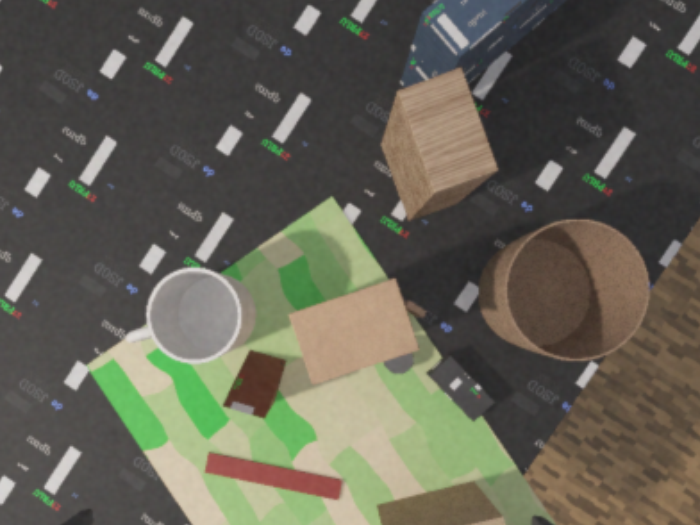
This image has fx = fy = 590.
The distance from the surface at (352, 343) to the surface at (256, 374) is 154 mm.
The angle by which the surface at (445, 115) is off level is 0 degrees.
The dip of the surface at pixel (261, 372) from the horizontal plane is 63 degrees.
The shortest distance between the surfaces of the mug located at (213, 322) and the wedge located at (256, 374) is 10 mm.
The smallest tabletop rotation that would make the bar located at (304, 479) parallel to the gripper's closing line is 11 degrees.
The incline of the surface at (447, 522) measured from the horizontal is 88 degrees.
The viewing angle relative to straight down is 5 degrees.
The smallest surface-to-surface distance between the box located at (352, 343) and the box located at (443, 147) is 74 mm.
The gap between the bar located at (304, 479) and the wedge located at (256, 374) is 67 mm.
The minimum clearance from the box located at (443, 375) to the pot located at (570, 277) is 52 mm.
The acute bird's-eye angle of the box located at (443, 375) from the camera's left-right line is 46 degrees.
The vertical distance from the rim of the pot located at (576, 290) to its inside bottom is 105 mm.
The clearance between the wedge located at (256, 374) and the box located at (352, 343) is 29 mm.
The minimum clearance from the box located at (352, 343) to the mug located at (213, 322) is 46 mm.
